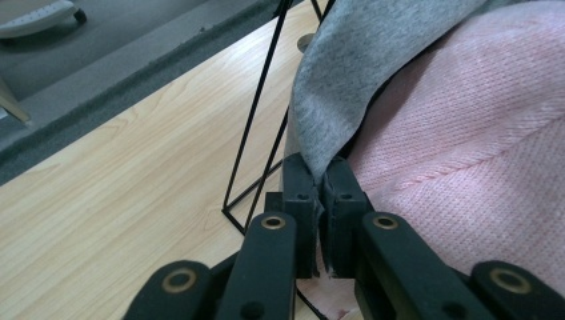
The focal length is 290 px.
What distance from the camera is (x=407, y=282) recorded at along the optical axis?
0.168ft

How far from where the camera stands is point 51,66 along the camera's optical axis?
1247mm

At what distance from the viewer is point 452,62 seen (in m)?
0.10

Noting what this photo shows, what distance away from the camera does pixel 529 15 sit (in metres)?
0.10

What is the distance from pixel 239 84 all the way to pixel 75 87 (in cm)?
116.5

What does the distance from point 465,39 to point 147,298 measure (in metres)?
0.13

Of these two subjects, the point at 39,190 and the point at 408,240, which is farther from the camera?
the point at 39,190

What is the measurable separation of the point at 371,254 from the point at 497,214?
2.22 inches

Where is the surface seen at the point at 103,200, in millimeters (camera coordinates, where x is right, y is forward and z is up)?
(-177, 282, -40)

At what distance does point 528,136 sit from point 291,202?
7.7 centimetres

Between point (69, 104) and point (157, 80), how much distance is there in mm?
348

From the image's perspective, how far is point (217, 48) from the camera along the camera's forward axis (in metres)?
1.28

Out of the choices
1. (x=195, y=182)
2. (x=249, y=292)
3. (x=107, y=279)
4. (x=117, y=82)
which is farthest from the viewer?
(x=117, y=82)

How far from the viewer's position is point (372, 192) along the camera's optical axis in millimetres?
106

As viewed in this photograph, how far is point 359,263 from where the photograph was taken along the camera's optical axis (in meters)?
0.07

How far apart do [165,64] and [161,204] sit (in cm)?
112.3

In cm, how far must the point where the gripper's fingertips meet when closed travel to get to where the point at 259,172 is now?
18.2

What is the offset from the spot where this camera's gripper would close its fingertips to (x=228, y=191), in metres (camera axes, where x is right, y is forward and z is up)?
(-0.057, 0.140, -0.020)

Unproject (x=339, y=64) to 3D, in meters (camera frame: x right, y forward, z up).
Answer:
(0.018, 0.091, 0.030)

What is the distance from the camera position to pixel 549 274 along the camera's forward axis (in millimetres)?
84

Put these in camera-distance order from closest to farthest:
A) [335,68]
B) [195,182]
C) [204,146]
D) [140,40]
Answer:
1. [335,68]
2. [195,182]
3. [204,146]
4. [140,40]

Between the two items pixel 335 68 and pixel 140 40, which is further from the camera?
pixel 140 40

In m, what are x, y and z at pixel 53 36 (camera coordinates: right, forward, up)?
(-1.076, 1.348, 0.581)

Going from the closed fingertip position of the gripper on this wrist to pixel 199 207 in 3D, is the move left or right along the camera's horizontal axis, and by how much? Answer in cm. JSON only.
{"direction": "left", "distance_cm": 8.9}

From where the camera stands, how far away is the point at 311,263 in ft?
0.26

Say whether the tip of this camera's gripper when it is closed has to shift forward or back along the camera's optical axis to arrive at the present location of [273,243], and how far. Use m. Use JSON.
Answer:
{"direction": "back", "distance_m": 0.050}

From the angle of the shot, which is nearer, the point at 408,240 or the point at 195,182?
the point at 408,240
